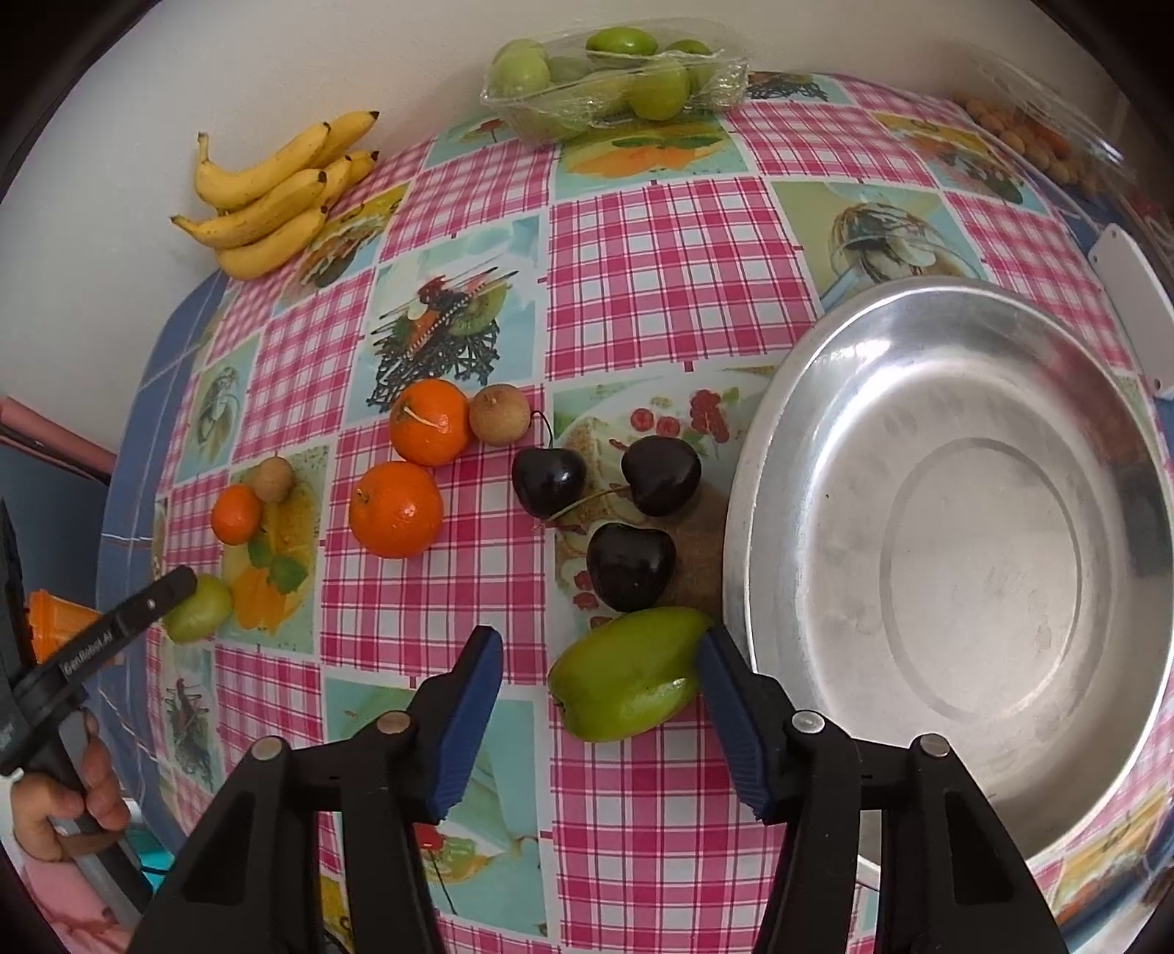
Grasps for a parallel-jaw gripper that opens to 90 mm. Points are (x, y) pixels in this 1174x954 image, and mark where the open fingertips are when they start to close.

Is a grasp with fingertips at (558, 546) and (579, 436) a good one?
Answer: Yes

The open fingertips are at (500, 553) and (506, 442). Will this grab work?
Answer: No

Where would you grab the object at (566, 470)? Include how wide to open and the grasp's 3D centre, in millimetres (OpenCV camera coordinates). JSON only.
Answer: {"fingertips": [[514, 538], [601, 437]], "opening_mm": 50, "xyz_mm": [-14, -11, 171]}

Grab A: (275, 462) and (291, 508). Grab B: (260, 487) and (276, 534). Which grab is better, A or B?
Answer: A

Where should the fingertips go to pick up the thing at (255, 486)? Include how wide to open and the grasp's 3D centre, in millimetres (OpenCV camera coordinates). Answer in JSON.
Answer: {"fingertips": [[274, 447], [296, 523]], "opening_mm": 63, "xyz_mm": [-179, -20, 215]}

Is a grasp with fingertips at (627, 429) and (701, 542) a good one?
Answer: No

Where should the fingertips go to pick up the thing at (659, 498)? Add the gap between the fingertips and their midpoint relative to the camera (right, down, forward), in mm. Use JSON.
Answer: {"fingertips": [[645, 551], [678, 419]], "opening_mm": 51, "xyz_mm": [24, -12, 161]}

